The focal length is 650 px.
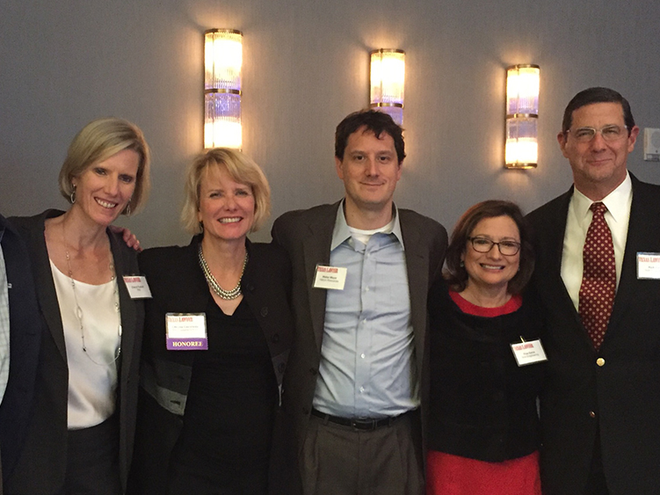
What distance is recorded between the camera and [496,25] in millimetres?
4174

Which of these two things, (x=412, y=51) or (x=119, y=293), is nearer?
(x=119, y=293)

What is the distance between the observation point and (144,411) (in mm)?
2196

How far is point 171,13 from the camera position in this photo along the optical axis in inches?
131

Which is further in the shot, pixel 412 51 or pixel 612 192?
pixel 412 51

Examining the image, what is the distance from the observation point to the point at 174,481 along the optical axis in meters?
2.07

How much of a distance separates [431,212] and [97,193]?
7.90 feet

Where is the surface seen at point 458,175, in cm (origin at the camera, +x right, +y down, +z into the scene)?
(81, -45, 412)

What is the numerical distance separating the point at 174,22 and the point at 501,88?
2110 millimetres

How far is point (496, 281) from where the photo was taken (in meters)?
2.30

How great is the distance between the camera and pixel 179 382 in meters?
2.08

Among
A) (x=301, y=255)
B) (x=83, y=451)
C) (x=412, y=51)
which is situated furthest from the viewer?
(x=412, y=51)

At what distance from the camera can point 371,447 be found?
230 centimetres

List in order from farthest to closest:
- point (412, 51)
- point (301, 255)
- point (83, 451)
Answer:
point (412, 51) > point (301, 255) > point (83, 451)

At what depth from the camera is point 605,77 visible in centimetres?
451

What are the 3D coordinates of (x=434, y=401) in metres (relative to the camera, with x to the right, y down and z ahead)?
(0.38, 0.56, 2.36)

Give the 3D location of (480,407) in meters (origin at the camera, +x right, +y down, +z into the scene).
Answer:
(0.52, 0.56, 2.28)

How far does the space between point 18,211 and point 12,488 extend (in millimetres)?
1510

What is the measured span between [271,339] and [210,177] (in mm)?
615

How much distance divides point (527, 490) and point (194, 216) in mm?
1528

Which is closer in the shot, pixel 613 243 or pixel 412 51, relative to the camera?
pixel 613 243

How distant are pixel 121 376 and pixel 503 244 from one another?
139 cm

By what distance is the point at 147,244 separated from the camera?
339 centimetres
